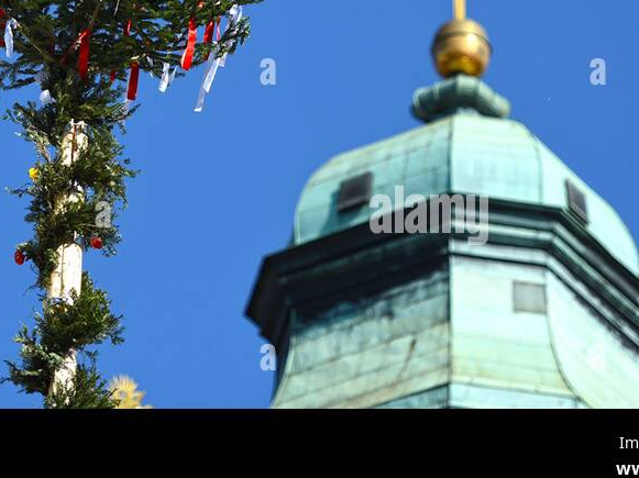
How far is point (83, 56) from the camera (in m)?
27.06
